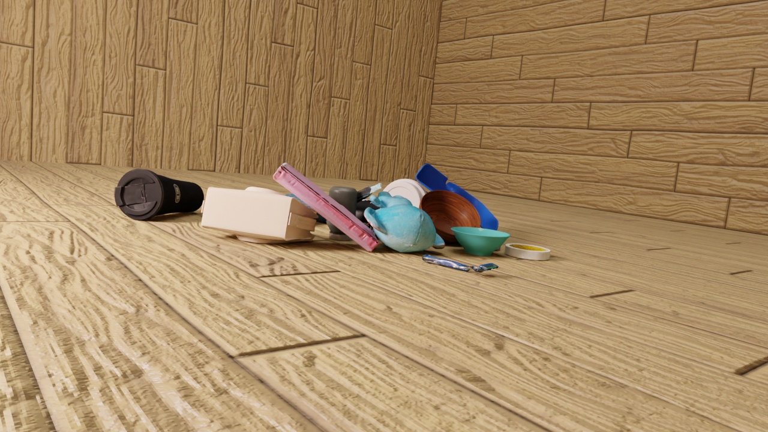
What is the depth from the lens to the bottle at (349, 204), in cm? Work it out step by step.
Edges: (343, 186), (340, 240)
Physical span across the line of sight ≈ 11.3 cm
Span in pixels = √((343 - 340)² + (240 - 186)²) = 54 px
Focal length ≈ 550 px
Distance from the camera = focal length × physical span / span in pixels = 550 × 11.3 / 54 = 115.1 cm
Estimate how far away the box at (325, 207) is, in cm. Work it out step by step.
Edges: (276, 169), (377, 246)
Physical span across the line of sight ≈ 24.1 cm
Span in pixels = √((377 - 276)² + (246 - 169)²) = 127 px
Distance from the camera = focal length × physical span / span in pixels = 550 × 24.1 / 127 = 104.4 cm
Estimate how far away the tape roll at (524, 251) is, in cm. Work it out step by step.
Edges: (504, 249), (550, 254)
Physical span across the line of sight ≈ 9.8 cm
Span in pixels = √((550 - 504)² + (254 - 249)²) = 46 px
Distance from the camera = focal length × physical span / span in pixels = 550 × 9.8 / 46 = 117.2 cm
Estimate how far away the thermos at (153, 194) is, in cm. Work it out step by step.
Edges: (117, 184), (200, 207)
Physical span across the line of sight ≈ 19.3 cm
Span in pixels = √((200 - 117)² + (207 - 184)²) = 86 px
Distance from the camera = focal length × physical span / span in pixels = 550 × 19.3 / 86 = 123.4 cm
